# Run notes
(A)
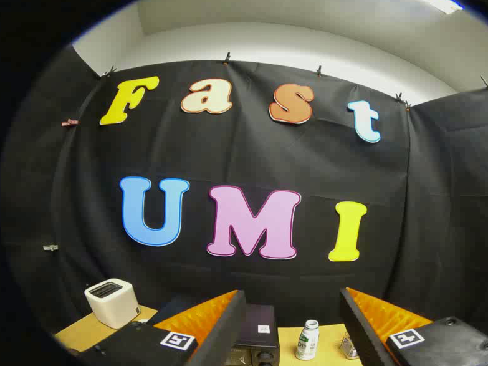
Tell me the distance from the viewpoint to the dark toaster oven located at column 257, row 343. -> Roughly 12.7 inches.
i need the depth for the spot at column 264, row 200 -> Roughly 32.8 inches.
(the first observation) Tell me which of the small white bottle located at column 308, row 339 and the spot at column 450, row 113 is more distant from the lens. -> The spot at column 450, row 113.
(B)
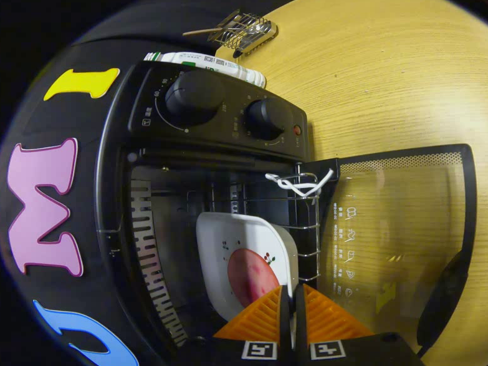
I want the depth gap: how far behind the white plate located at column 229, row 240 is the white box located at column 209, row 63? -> Roughly 1.3 inches.
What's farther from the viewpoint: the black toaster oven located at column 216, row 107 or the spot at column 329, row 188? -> The spot at column 329, row 188.
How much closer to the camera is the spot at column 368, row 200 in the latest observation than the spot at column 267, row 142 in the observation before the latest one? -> 28.7 inches.
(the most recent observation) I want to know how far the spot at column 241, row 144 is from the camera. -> Roughly 5.6 inches.
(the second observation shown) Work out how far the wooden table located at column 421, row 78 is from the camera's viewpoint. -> Roughly 4.8 inches.
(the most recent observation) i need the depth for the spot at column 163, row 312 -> Roughly 6.0 inches.
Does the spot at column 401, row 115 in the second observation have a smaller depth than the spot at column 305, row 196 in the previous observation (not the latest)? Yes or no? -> Yes.
